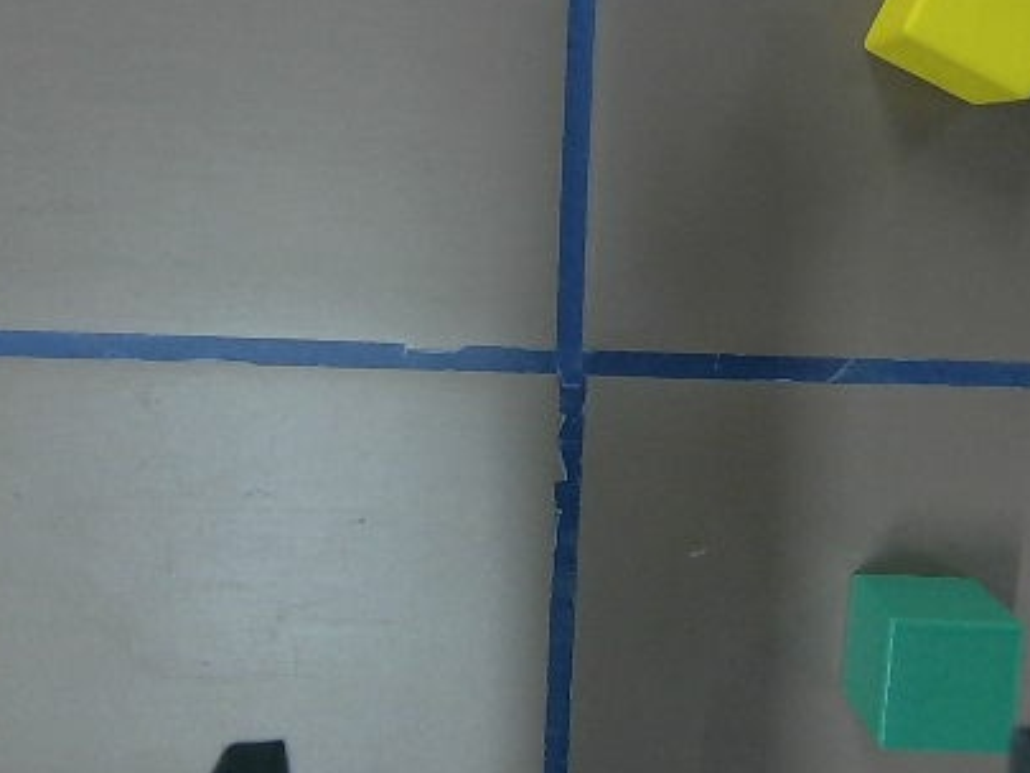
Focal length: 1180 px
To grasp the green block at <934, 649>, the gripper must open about 2.5 inches.
